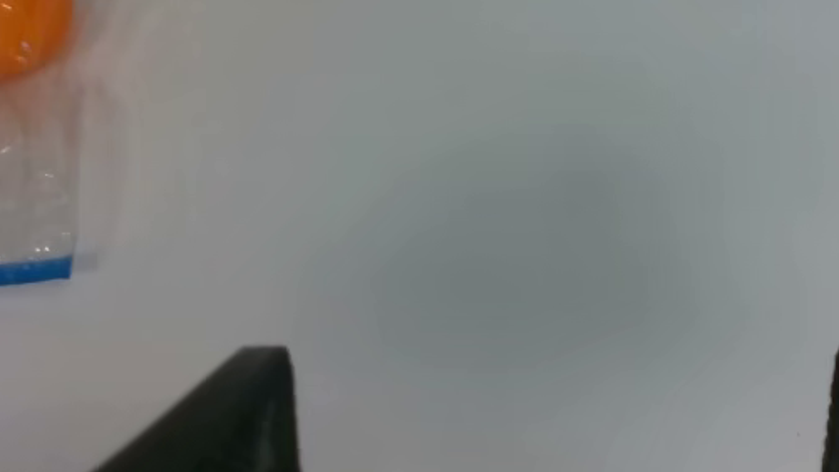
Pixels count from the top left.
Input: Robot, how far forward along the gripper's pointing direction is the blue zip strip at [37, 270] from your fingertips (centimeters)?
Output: 29.0 cm
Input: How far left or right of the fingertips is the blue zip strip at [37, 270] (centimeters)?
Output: left: 20.2 cm
